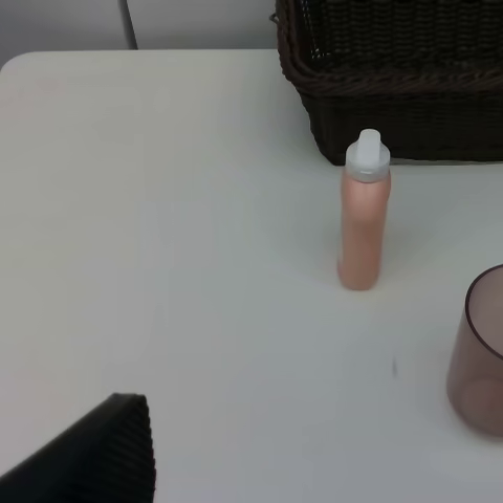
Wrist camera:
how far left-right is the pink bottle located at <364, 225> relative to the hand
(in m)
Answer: right 0.014
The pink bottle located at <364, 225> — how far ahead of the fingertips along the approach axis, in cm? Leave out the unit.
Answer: 29.1
